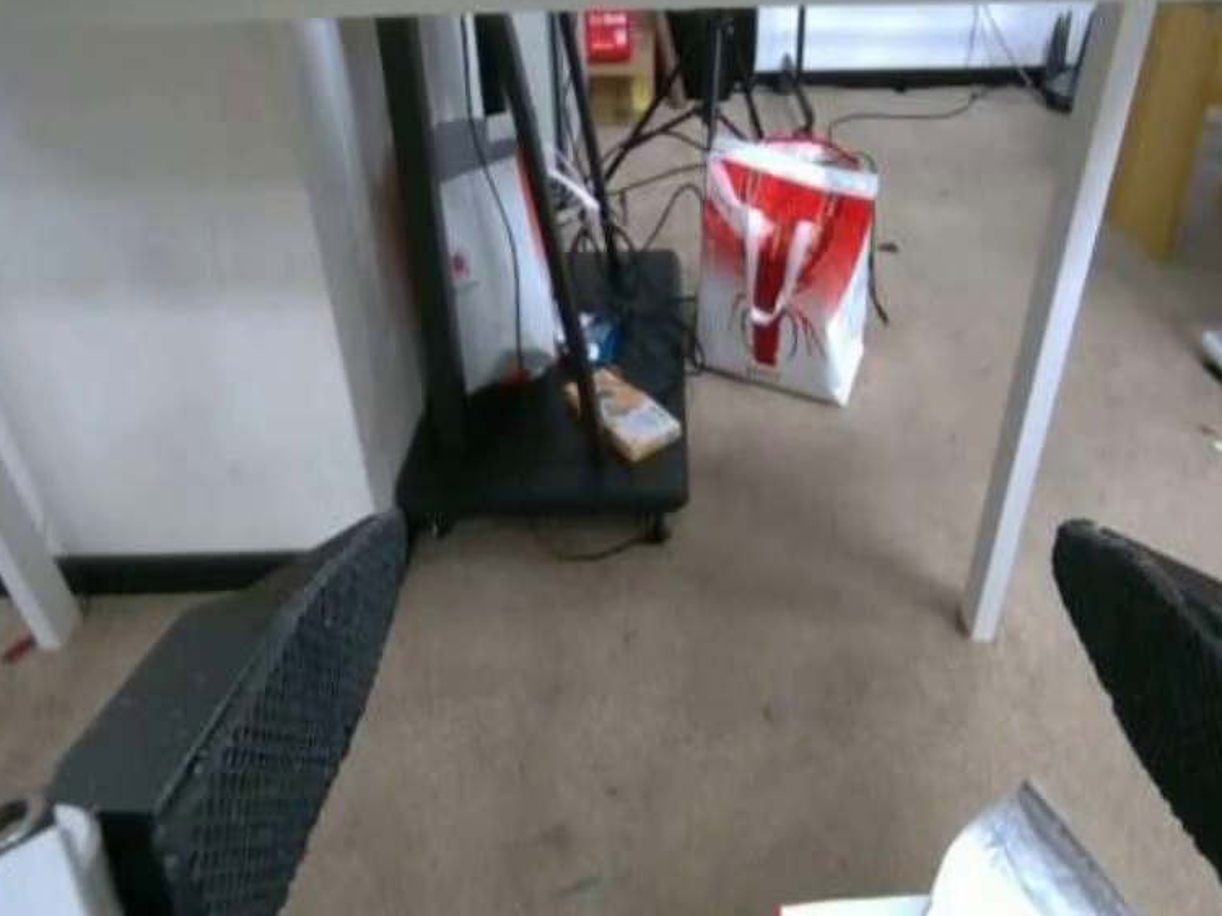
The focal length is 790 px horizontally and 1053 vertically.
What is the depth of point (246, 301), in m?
0.907
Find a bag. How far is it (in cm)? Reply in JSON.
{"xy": [788, 200], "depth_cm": 130.3}
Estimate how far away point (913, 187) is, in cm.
214.5
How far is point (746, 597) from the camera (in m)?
1.085
